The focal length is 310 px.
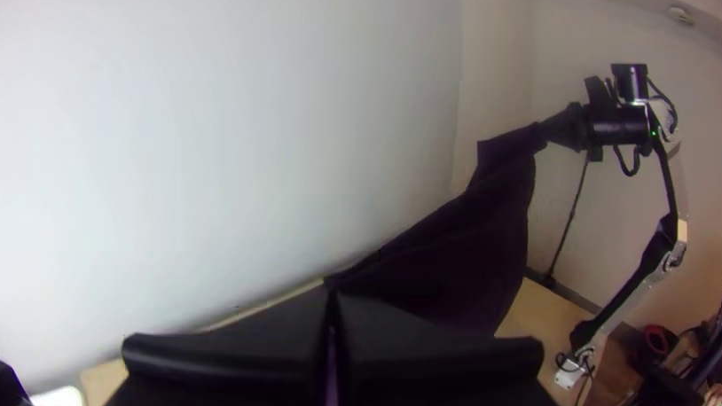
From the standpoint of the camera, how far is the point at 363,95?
0.853 m

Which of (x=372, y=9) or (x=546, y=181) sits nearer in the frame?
(x=372, y=9)

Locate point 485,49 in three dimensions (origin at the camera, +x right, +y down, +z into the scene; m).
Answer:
(0.593, -0.712, 1.213)

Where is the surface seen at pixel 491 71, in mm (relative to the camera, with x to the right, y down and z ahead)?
(649, -639, 1300)

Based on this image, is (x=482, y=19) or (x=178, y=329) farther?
(x=482, y=19)

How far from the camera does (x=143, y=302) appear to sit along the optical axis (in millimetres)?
607

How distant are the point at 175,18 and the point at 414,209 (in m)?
1.054

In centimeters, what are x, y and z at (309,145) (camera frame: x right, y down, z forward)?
(-13.6, -15.2, 79.3)

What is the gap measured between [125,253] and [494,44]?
1.657 meters

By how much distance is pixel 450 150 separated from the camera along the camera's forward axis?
4.152ft

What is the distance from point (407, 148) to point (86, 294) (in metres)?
1.088

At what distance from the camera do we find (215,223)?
2.256 feet

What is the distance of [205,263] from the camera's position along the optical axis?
70.2 centimetres

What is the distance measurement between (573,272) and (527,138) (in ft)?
5.516

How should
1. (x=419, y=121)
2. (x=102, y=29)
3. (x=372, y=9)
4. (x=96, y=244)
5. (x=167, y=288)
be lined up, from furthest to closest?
1. (x=419, y=121)
2. (x=372, y=9)
3. (x=167, y=288)
4. (x=96, y=244)
5. (x=102, y=29)

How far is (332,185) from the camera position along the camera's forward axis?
0.896 meters

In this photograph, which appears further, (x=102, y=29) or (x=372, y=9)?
(x=372, y=9)

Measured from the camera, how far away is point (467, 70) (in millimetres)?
1170

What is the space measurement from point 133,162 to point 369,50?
26.97 inches

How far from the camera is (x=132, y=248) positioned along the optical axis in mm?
556

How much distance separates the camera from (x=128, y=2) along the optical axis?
375 millimetres

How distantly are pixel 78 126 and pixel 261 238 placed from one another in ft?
1.802

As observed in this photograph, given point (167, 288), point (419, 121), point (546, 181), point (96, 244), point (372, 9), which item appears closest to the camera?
point (96, 244)
